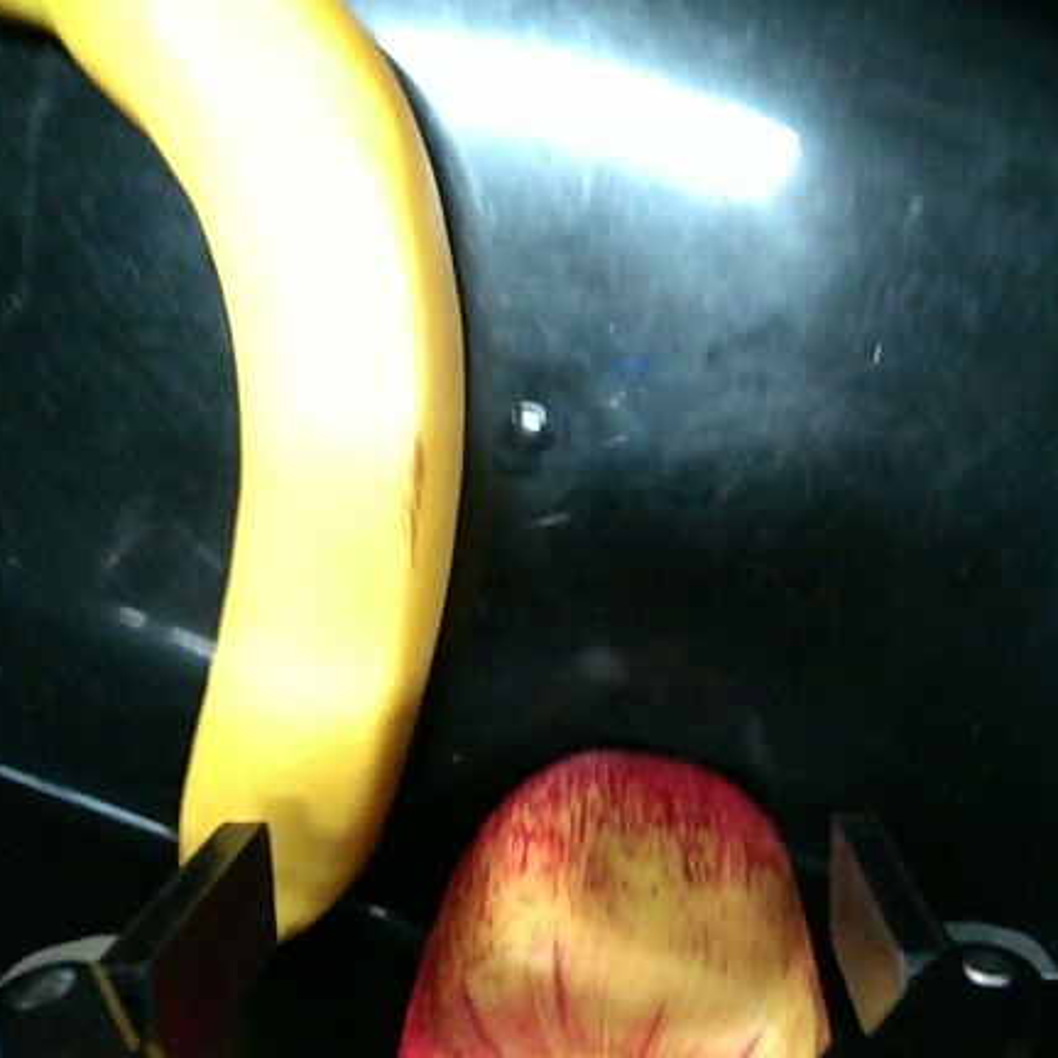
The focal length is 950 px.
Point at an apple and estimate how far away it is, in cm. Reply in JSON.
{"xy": [625, 912], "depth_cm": 13.7}
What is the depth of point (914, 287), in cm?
17.5
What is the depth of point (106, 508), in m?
0.189
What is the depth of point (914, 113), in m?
0.170
